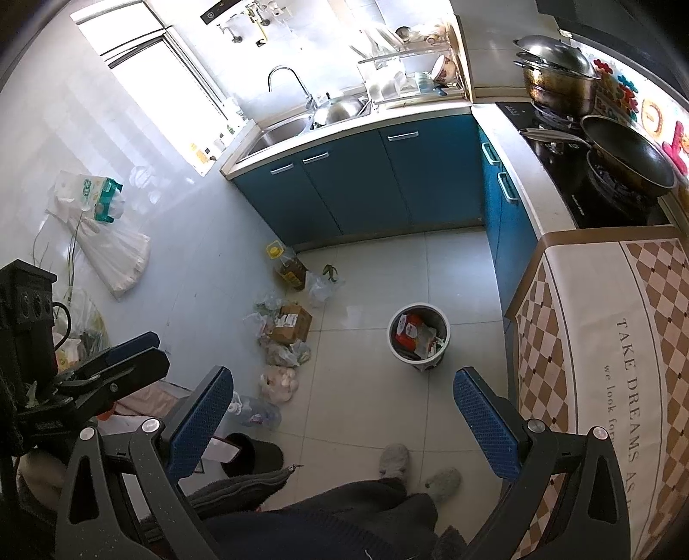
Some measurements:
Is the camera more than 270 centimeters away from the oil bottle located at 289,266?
No.

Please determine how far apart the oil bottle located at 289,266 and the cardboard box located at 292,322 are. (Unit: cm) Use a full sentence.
The vector from the oil bottle located at 289,266 to the cardboard box located at 292,322 has a length of 33.1 centimeters.

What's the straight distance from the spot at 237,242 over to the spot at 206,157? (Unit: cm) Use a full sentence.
From the spot at 237,242 to the spot at 206,157 it is 50.1 centimeters.

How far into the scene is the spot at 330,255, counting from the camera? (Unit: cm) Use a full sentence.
The distance from the camera to the spot at 330,255 comes out to 172.4 centimeters.

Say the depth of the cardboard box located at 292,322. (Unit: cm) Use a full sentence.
The range from the camera to the cardboard box located at 292,322 is 138.2 centimeters.

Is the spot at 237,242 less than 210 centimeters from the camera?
Yes.

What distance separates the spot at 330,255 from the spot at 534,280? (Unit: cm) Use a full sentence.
The direct distance between the spot at 330,255 and the spot at 534,280 works out to 134.8 centimeters.

